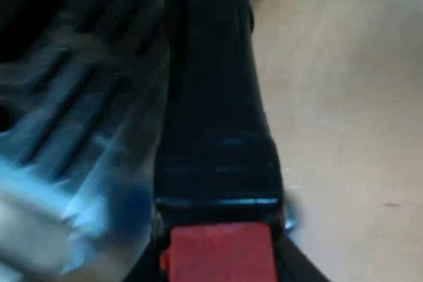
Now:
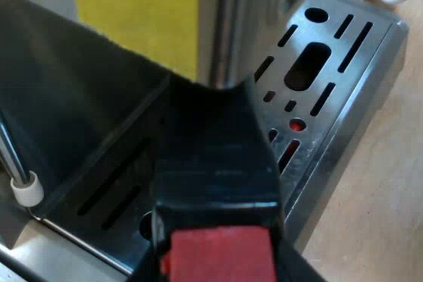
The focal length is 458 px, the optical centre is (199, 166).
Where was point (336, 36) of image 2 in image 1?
out of view
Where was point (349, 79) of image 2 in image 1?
out of view
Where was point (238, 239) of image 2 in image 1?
moved
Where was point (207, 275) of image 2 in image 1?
moved
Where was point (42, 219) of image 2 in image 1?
out of view
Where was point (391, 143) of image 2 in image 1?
[312, 9]
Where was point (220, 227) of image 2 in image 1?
moved
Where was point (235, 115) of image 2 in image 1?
moved
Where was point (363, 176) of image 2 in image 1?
[277, 47]
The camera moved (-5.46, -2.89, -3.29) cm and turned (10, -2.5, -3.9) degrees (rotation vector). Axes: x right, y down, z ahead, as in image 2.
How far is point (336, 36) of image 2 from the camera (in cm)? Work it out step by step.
In image 1: out of view, so can't triangulate
Depth by eye ≈ 36.8 cm
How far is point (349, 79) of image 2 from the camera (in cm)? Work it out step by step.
In image 1: out of view, so can't triangulate
Depth by eye ≈ 33.6 cm
